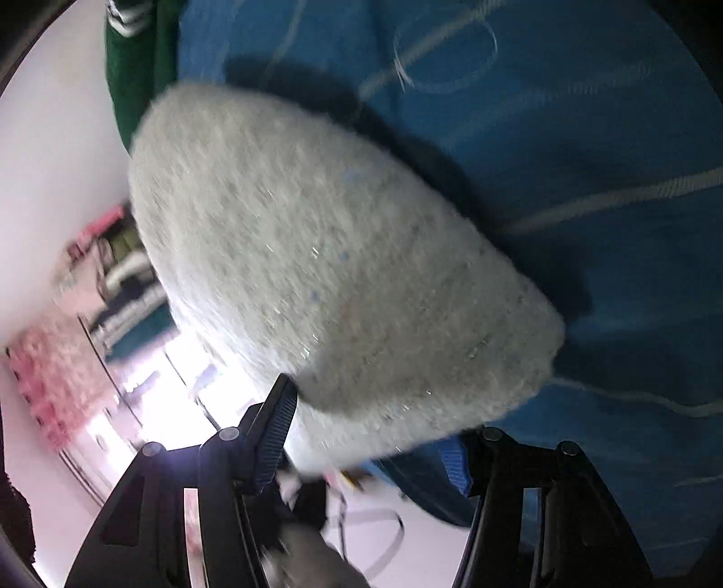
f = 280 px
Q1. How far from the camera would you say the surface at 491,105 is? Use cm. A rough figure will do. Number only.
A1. 7

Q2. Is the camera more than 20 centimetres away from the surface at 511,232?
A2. No

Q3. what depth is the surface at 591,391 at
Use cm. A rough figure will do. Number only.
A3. 9

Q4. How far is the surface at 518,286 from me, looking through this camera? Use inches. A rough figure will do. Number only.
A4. 3

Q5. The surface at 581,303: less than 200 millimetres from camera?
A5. Yes

